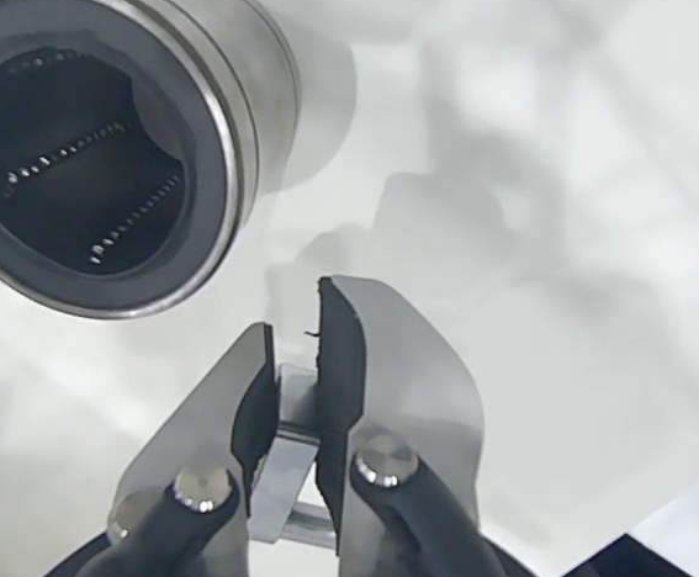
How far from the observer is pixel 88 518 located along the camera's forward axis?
220 millimetres

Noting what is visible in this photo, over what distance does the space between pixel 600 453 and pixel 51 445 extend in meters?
0.189

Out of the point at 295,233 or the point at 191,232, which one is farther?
the point at 295,233

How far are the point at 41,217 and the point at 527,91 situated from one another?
0.354 feet

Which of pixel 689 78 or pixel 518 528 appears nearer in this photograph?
pixel 689 78

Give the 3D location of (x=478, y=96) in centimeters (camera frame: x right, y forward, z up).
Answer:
(2.9, 14.2, 4.5)

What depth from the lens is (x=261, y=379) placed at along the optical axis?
0.360 feet

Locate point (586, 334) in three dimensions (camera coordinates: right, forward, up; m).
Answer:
(0.065, 0.166, -0.013)

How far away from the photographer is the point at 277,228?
16.0 cm

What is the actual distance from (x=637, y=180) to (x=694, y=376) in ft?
0.205

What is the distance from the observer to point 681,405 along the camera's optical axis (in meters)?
0.174

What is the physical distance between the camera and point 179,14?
8.3 centimetres

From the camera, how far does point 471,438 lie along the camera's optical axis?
99 millimetres

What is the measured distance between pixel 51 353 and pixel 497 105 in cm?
15.3

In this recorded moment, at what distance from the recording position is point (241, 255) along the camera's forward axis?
16.5 cm

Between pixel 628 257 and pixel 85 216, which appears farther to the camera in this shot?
pixel 628 257

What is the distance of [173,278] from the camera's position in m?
0.091

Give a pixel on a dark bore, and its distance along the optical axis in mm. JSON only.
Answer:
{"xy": [99, 138], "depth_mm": 128}
